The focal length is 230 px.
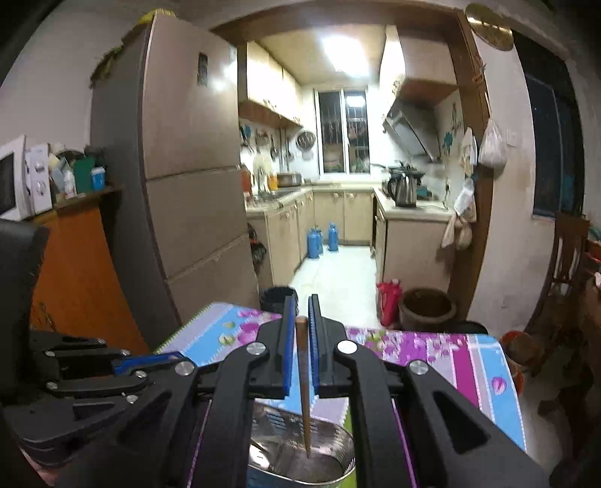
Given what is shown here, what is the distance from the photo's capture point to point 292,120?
2492 mm

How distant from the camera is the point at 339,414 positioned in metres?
0.300

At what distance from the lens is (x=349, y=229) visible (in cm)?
297.1

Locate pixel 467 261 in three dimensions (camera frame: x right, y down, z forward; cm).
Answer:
(102.3, 8.0, 115.8)

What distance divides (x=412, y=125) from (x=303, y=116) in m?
1.841

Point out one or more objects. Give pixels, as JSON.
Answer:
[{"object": "chopstick", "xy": [305, 387]}]

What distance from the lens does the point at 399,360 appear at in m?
0.392

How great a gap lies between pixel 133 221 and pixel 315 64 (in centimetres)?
260.1

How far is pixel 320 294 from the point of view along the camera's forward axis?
6.672 ft

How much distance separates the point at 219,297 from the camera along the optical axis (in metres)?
0.994

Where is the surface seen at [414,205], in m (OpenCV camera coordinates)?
(0.768, -0.290, 1.420)

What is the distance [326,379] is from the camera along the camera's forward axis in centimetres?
6.8

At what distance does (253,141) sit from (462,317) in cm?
259.5

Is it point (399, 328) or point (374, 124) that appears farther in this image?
point (374, 124)

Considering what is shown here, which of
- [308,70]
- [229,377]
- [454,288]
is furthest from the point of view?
[308,70]

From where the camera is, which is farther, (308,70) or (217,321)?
(308,70)

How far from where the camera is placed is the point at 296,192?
2.409 m

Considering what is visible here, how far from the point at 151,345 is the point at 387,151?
331.8 cm
